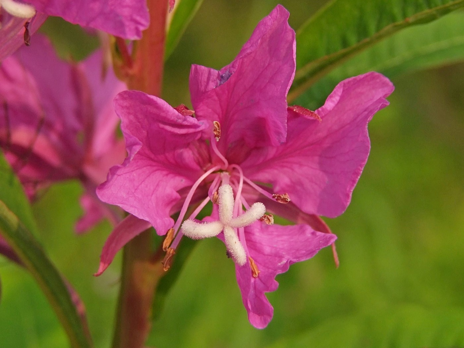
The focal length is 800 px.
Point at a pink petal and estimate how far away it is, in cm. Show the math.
Location: (324, 149)
Edge pixels: (286, 192), (386, 78)
Apparent size = √((386 − 286)² + (192 − 78)²) = 152 px
Real size ≈ 1.5 cm
Depth = focal length × real size ÷ apparent size = 800 × 1.5 ÷ 152 = 7.9 cm
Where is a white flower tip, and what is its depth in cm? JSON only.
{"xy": [201, 229], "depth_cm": 7.5}
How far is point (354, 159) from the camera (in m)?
0.076
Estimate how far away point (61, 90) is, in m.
0.100
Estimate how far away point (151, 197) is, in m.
0.076
